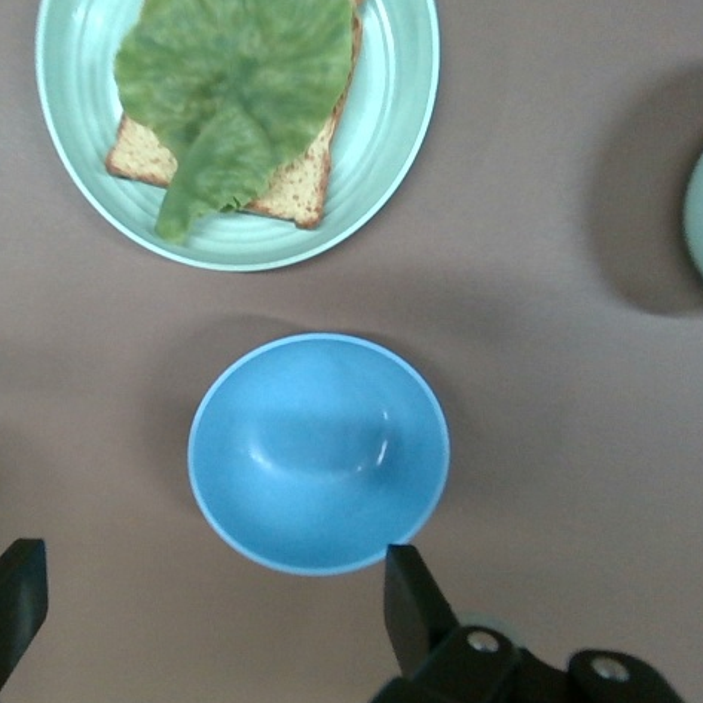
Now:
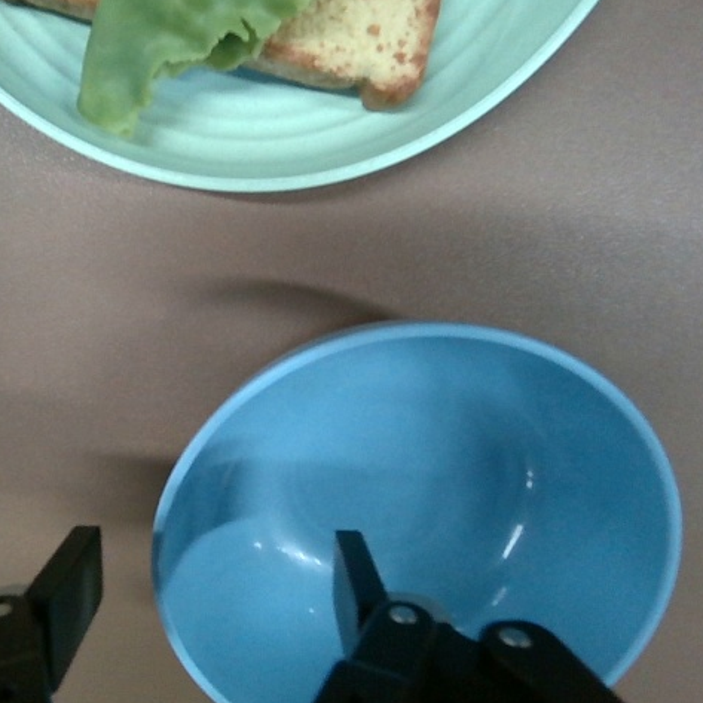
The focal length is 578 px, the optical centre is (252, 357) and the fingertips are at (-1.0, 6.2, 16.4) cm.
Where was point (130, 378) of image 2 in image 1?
[172, 365]
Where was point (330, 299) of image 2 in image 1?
[279, 323]
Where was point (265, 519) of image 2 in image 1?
[246, 443]
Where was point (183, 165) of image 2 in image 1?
[205, 258]
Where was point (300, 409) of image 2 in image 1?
[263, 381]
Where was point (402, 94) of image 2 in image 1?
[310, 225]
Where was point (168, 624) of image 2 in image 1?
[195, 489]
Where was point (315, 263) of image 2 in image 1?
[272, 305]
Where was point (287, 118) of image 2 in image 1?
[258, 231]
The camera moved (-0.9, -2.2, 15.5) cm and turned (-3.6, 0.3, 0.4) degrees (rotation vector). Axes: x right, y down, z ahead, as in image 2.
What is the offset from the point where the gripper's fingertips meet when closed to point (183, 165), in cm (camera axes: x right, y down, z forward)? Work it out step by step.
Match in image 1: (205, 258)
Lens distortion: small
Corrected for the turn = (205, 258) rotated by (3.6, -0.3, -0.4) degrees = (200, 220)
Parallax in y = 220 - 165 = 55 px
Pixels from centre = 220 - 357 = -137 px
Depth = (focal length × move down - pixels from centre × move ahead) / parallax = (578 × (-2.2) - (-137) × 15.5) / 55 = (-1271.6 - (-2123.5)) / 55 = 851.9 / 55 = 15.5 cm
Right of the camera = (x - centre x) × depth / focal length = (183 - 252) × 15.5 / 578 = -1.9 cm
Down from the camera = (y - centre y) × depth / focal length = (165 - 357) × 15.5 / 578 = -5.1 cm
From the fingertips = (right, down, depth) - fingertips = (-1.9, -5.1, 15.5) - (-1.0, 6.2, 16.4) = (-0.9, -11.3, -0.9) cm
Between the fingers? no
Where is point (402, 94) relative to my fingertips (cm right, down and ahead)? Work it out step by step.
Match in image 1: (310, 225)
Lens distortion: small
Corrected for the turn = (310, 225) rotated by (3.6, -0.3, -0.4) degrees = (307, 186)
Parallax in x = 307 - 402 = -95 px
Pixels from centre = 307 - 252 = 55 px
Depth = (focal length × move right - pixels from centre × move ahead) / parallax = (578 × (-0.9) - 55 × 15.5) / (-95) = (-520.2 - 852.5) / (-95) = -1372.7 / (-95) = 14.4 cm
Right of the camera = (x - centre x) × depth / focal length = (402 - 252) × 14.4 / 578 = 3.7 cm
Down from the camera = (y - centre y) × depth / focal length = (94 - 357) × 14.4 / 578 = -6.6 cm
From the fingertips = (right, down, depth) - fingertips = (3.7, -6.6, 14.4) - (-1.0, 6.2, 16.4) = (4.7, -12.8, -2.0) cm
Between the fingers? no
